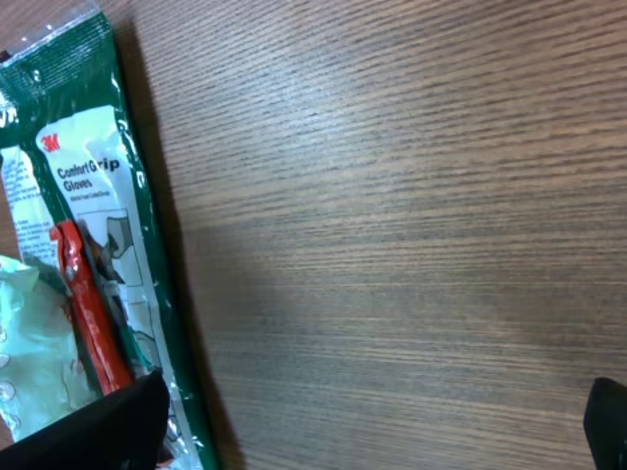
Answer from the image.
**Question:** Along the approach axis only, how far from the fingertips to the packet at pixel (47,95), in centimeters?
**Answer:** roughly 15.7 centimeters

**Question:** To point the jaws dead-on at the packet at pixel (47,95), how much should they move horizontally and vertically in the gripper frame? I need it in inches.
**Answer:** 6.7 inches left, 1.9 inches up

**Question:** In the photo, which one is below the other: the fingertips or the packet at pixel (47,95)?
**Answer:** the fingertips

